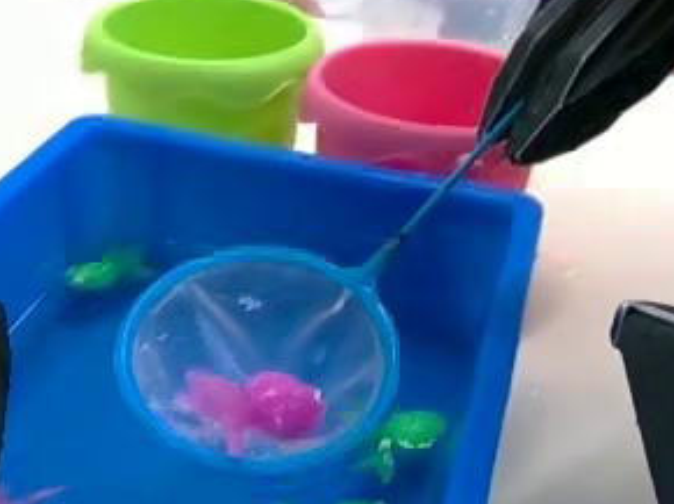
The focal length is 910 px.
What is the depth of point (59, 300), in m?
0.38
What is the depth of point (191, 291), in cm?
28.7
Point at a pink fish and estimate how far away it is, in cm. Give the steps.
Pixel: (280, 407)
Edge pixels: (186, 412), (323, 416)
Apparent span = √((323 − 186)² + (416 − 412)²) = 137 px
Physical span ≈ 4.1 cm
Distance = focal length × physical span ÷ apparent span = 910 × 4.1 ÷ 137 = 27.2 cm
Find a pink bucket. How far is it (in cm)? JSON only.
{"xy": [398, 96], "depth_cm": 43.1}
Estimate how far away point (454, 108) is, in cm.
42.8
